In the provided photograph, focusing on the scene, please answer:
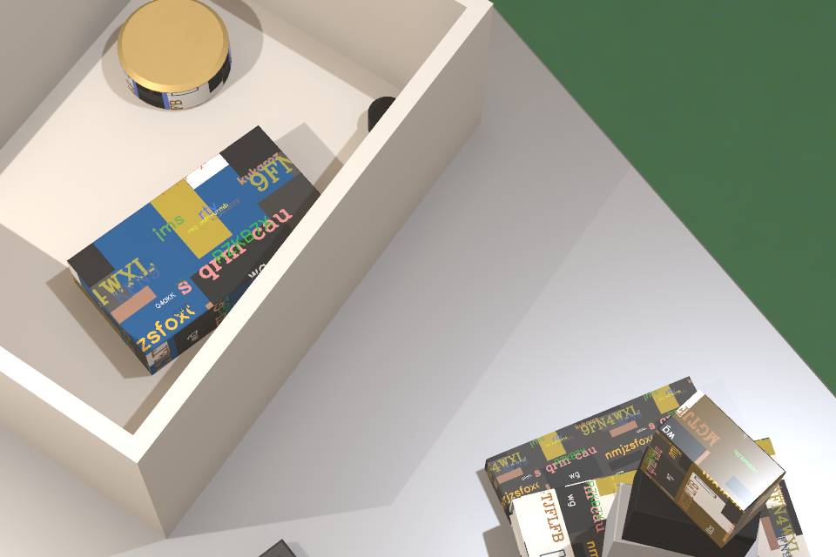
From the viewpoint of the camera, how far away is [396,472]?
1.305 meters

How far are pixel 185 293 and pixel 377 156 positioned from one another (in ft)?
0.620

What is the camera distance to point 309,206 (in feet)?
4.396

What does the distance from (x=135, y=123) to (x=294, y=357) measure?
0.237m

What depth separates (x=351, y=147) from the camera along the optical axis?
1.406 meters

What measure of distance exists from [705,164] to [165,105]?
1068 millimetres

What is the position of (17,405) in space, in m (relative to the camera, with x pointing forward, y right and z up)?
(1.208, -0.262, -0.083)

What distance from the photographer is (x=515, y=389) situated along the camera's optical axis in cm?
133.2

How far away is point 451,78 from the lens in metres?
1.276

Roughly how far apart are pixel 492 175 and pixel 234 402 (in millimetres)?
290

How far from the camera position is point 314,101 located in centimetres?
142.1

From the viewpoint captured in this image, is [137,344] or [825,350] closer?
[137,344]

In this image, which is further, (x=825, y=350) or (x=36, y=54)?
(x=825, y=350)

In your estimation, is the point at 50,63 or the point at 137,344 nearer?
the point at 137,344

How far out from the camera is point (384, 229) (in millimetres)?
1340

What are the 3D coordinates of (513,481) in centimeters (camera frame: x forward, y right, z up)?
(128.1, 6.6, -14.1)

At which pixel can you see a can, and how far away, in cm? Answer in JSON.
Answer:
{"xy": [174, 53], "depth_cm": 139.6}

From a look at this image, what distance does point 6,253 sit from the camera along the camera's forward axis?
53.72 inches
